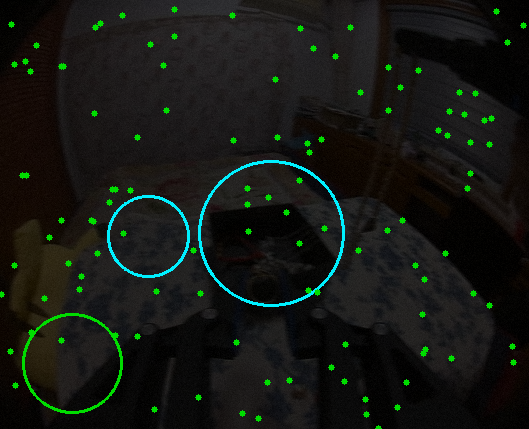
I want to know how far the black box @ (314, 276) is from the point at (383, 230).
25.0cm

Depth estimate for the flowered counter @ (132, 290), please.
21.8cm

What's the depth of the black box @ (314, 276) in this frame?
21.7cm

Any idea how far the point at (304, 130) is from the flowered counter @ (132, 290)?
213.8cm

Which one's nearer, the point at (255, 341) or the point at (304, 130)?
The point at (255, 341)

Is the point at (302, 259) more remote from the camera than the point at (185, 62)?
No

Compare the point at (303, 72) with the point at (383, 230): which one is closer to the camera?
The point at (383, 230)

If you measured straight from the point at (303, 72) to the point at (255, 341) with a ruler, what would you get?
244.2cm

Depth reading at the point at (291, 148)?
181.4cm

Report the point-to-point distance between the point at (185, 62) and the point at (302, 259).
198.0cm

